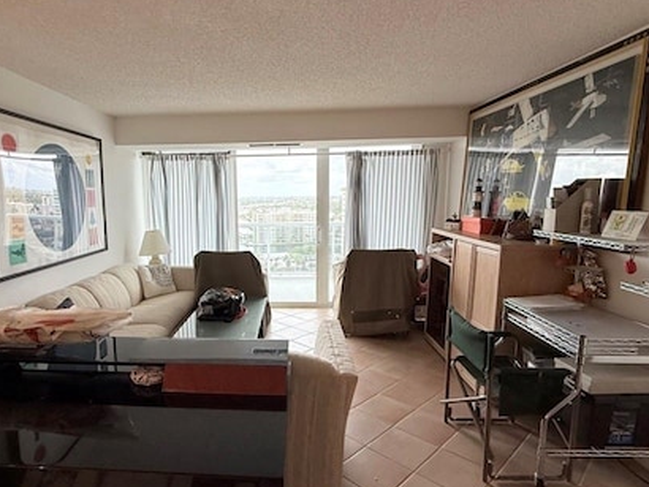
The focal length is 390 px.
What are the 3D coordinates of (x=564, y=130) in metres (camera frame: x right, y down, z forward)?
(1.51, -0.73, 2.81)

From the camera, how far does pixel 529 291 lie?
2709mm

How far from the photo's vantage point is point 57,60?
7.26ft

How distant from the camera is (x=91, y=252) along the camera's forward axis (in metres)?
3.25

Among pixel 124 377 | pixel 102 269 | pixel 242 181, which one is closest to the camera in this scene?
pixel 124 377

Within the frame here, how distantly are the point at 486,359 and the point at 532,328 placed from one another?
40 centimetres

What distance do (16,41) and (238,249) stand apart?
3.36 meters

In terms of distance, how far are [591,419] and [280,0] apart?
2.50m

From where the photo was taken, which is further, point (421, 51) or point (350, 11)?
point (421, 51)

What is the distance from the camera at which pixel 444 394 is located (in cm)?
301

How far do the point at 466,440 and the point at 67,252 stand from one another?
317 centimetres

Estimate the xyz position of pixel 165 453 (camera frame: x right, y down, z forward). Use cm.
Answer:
(-45, 58, 100)

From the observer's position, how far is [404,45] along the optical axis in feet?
7.61

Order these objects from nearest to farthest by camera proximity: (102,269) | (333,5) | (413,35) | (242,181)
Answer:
(333,5), (413,35), (102,269), (242,181)

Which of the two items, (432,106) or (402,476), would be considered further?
(432,106)

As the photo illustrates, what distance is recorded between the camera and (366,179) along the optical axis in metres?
4.88

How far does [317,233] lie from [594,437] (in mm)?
3414

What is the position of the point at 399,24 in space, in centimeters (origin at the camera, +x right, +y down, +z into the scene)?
(34, -108, 204)

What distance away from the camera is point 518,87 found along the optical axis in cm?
334

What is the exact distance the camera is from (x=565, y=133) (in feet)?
9.16

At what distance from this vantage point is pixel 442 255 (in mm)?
3708

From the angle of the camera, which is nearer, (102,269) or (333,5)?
(333,5)

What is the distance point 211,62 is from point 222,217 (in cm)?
260
